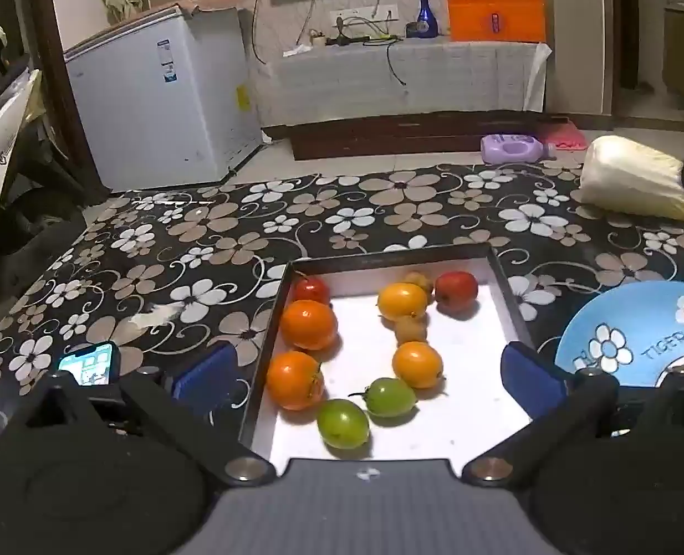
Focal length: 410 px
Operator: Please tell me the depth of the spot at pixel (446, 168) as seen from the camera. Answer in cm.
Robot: 56.2 centimetres.
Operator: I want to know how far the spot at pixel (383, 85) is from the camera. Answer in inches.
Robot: 64.0 inches.
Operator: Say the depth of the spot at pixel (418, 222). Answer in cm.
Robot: 45.6 centimetres.
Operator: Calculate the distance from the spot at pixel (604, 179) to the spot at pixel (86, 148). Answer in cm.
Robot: 232.3 centimetres.
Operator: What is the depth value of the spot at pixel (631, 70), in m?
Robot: 2.363 metres.
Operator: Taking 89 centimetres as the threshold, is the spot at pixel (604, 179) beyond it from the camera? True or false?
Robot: False.
